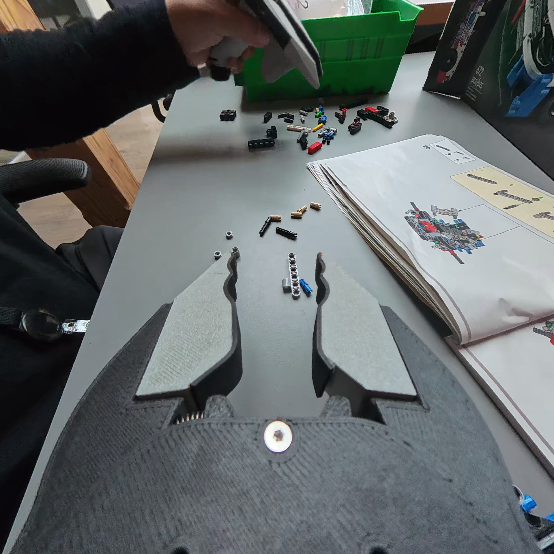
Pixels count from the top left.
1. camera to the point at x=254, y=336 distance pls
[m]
0.181 metres.
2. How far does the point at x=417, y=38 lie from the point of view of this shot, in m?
0.558 metres.
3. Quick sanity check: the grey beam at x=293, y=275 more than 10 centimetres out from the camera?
Yes.
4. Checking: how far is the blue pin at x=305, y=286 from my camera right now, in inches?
7.8 inches.
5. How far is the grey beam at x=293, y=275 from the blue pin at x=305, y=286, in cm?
1.7 centimetres.
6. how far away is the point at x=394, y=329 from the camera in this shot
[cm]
8.2 centimetres.
